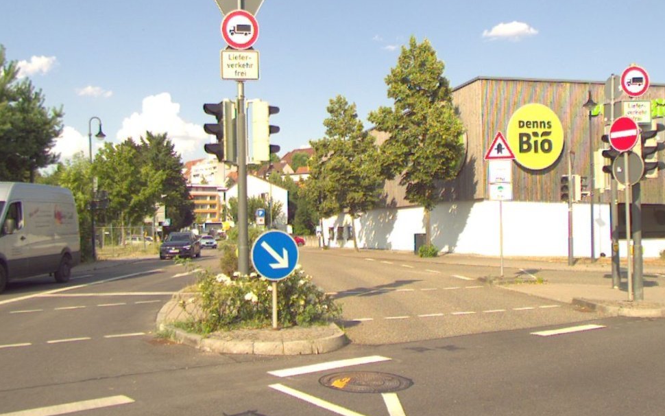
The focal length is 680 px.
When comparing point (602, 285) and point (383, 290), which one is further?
point (602, 285)

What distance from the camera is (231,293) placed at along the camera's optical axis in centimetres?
878

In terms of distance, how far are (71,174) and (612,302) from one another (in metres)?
25.4

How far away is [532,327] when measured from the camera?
9.84 m

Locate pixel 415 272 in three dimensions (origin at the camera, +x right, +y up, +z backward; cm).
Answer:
(252, -190, -2087)

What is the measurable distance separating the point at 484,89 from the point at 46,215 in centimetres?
2106

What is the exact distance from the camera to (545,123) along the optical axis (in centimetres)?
3220

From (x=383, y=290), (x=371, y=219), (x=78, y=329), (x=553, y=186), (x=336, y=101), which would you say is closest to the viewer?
(x=78, y=329)

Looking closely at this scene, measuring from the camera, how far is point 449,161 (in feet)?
101

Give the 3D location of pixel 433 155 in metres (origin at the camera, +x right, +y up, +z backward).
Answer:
(4.42, 2.20, -30.09)

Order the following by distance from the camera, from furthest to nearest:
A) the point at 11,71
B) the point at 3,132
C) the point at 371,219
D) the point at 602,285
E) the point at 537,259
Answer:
the point at 371,219 > the point at 537,259 > the point at 11,71 > the point at 3,132 > the point at 602,285

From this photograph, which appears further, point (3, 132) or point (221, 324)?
point (3, 132)

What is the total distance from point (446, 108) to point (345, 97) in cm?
1344

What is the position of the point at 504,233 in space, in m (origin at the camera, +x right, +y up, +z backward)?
(8.02, -1.12, -32.11)

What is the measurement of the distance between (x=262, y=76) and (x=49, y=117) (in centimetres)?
1709

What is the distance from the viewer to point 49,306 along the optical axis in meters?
12.1

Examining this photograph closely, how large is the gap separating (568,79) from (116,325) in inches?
1121

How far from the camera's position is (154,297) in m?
13.3

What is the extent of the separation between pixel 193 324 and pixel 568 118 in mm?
28033

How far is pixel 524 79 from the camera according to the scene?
106 feet

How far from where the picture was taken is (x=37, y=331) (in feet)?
29.5

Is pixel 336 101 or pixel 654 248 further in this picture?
pixel 336 101

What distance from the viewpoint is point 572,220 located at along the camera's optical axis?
32895 millimetres
